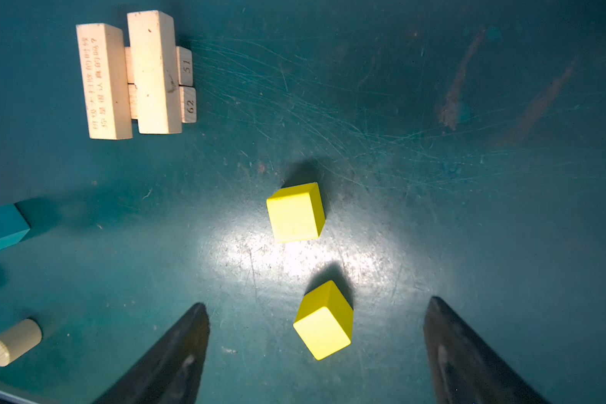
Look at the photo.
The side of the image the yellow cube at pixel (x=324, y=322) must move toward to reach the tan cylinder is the left.
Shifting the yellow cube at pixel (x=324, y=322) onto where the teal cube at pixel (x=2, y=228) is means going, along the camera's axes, 30 centimeters left, 4 centimeters up and 7 centimeters forward.
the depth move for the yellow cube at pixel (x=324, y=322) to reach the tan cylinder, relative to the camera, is farther
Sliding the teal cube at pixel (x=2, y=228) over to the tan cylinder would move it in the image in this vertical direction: down.
